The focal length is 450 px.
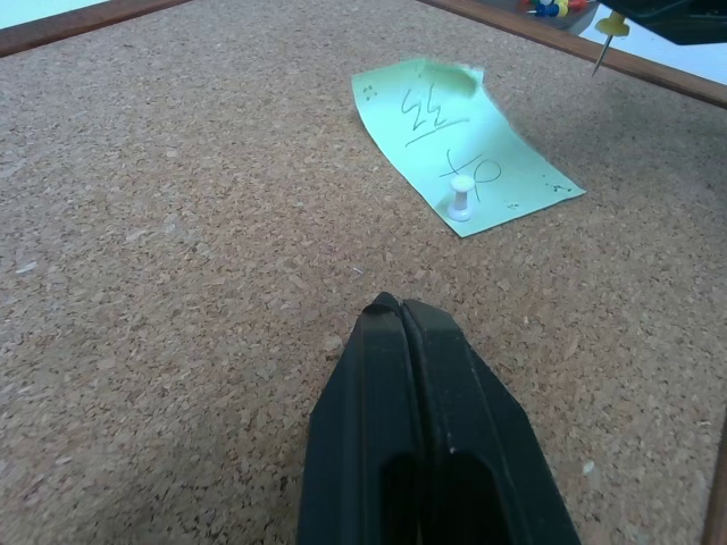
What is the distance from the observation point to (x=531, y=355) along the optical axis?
105 millimetres

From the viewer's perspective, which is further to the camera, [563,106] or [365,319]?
[563,106]

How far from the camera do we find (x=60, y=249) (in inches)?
4.45

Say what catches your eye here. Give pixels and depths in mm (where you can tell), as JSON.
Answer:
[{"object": "yellow pushpin", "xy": [611, 23]}, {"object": "white pushpin", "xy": [460, 198], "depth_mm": 128}]

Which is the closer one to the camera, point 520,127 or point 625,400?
point 625,400

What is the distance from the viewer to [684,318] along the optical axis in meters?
0.12

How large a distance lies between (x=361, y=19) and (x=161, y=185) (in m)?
0.15

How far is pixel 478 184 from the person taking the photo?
5.65 inches

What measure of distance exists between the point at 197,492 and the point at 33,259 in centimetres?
7.4

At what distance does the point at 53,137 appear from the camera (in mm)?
141

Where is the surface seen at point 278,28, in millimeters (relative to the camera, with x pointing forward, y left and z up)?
(205, 39, 114)

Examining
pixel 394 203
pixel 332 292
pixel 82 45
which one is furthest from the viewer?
pixel 82 45

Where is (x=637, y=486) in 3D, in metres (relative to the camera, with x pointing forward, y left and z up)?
(0.088, -0.054, -0.042)

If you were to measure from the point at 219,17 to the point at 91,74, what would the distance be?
71 mm

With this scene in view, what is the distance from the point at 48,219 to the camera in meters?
0.12

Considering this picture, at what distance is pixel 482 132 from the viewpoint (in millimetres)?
162

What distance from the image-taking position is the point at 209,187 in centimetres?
13.2

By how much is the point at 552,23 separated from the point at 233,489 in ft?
0.90
